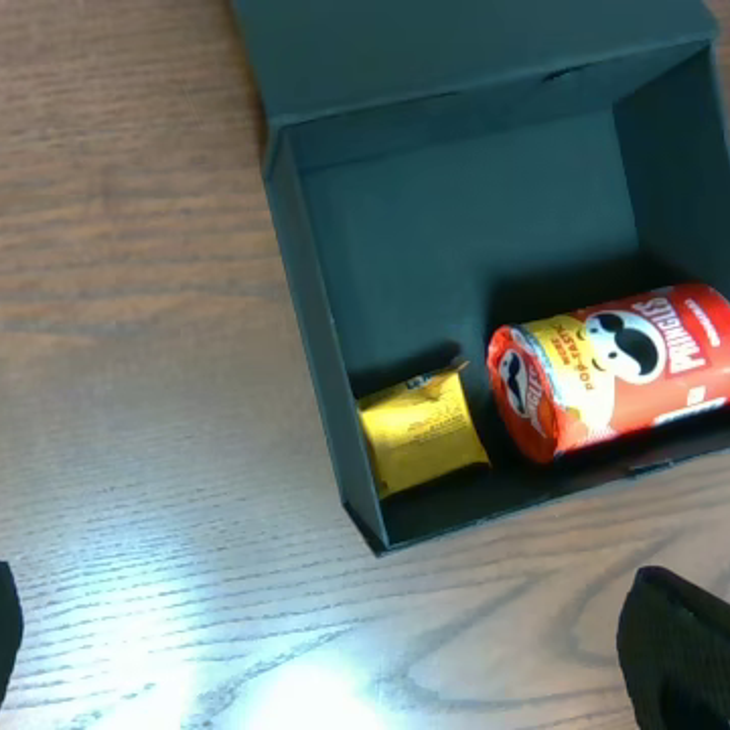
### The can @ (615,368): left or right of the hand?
I'm going with right.

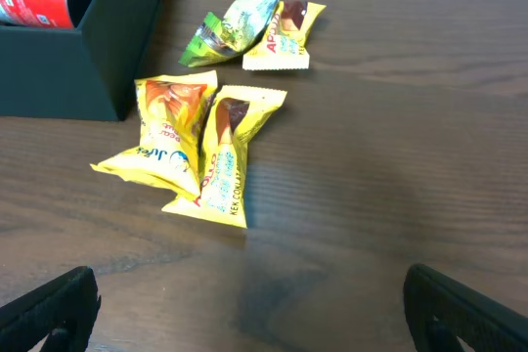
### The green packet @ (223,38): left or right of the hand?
I'm going with left.

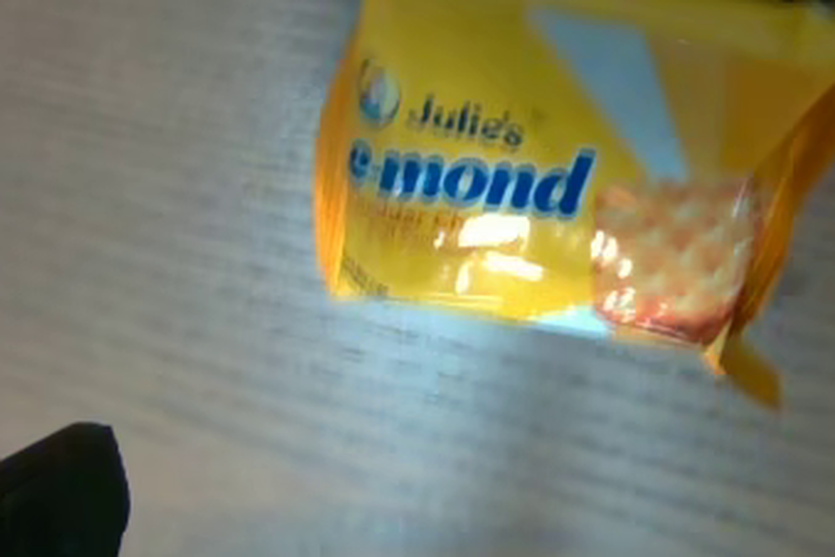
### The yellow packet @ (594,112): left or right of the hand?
I'm going with right.

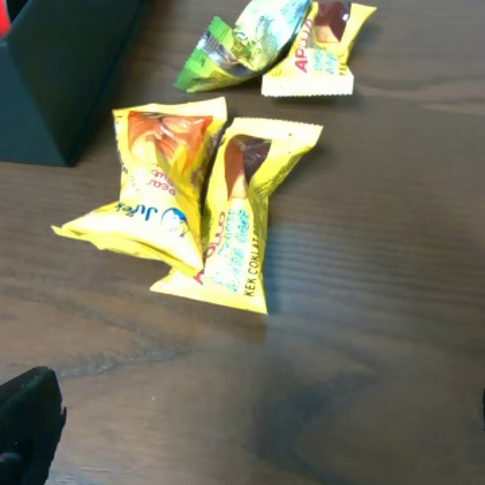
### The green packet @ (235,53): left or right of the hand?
I'm going with left.

